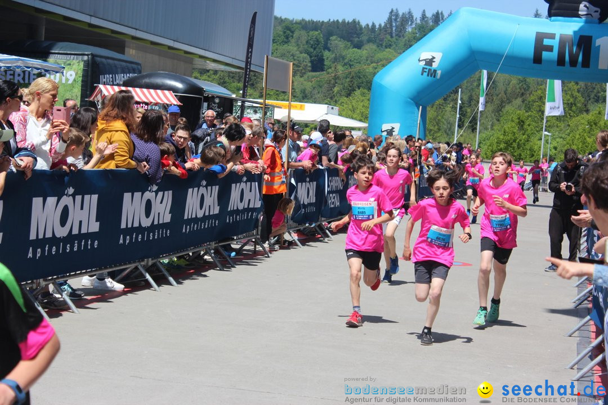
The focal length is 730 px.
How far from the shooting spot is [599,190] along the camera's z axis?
2980 mm

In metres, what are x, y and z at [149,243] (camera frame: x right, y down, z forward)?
(-1.82, 0.48, 8.65)

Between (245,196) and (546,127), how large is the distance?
69366 millimetres

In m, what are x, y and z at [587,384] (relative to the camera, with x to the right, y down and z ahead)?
(2.29, 1.47, 5.93)

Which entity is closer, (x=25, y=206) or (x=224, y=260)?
(x=25, y=206)

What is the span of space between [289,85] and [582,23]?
13415 mm

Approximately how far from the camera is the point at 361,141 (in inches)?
632

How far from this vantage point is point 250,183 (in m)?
11.5

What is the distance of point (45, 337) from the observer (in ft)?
7.41

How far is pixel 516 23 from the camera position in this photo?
2288cm

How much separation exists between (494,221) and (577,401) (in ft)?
9.55

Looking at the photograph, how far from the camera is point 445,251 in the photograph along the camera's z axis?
7.22m

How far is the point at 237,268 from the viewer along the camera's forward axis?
10477 millimetres

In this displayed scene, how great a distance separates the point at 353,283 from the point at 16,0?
1553cm

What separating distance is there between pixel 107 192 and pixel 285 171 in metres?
5.42

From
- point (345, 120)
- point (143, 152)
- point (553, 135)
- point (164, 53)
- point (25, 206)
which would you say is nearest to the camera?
point (25, 206)

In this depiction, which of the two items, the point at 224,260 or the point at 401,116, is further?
the point at 401,116

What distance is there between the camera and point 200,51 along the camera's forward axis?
105 ft

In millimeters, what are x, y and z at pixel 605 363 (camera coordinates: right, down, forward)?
(2613, 1398, 6371)

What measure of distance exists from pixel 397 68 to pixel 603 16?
21.5ft

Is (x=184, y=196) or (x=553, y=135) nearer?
(x=184, y=196)

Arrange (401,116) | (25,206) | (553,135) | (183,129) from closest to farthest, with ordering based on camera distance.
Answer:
(25,206)
(183,129)
(401,116)
(553,135)

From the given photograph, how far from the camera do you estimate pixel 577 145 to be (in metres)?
60.2
